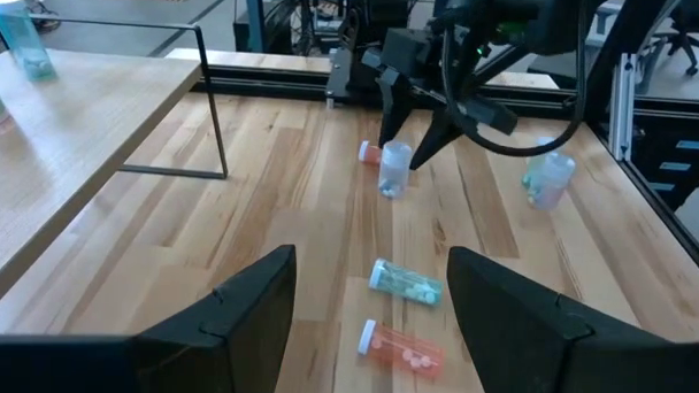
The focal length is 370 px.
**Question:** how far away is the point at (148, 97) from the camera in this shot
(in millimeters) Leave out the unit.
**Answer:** 299

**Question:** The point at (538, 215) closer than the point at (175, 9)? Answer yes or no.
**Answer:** yes

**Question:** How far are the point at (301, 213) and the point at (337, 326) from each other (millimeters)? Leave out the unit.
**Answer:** 142

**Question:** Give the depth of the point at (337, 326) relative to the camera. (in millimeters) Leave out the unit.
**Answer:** 313

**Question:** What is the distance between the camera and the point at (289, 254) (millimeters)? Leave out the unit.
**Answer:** 97

